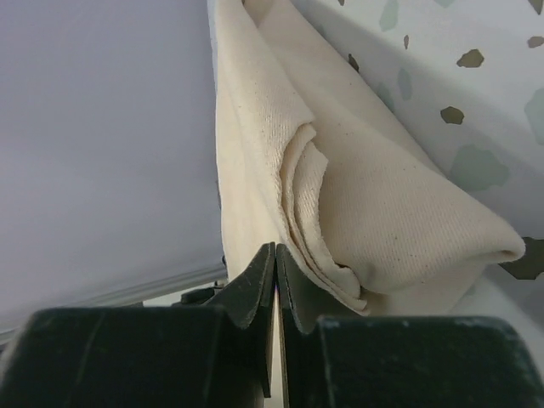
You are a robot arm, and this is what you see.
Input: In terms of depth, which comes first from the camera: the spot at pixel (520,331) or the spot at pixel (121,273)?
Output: Looks like the spot at pixel (520,331).
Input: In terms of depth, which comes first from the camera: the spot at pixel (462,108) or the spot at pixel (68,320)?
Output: Looks like the spot at pixel (68,320).
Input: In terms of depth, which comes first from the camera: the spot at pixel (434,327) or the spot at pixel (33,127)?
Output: Looks like the spot at pixel (434,327).
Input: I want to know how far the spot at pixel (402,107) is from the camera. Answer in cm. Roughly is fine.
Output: About 15 cm from the camera.
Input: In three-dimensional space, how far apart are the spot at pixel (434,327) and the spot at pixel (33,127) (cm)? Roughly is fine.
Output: About 68 cm, straight-line.
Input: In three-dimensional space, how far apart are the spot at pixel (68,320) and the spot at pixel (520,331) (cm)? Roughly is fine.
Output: roughly 14 cm
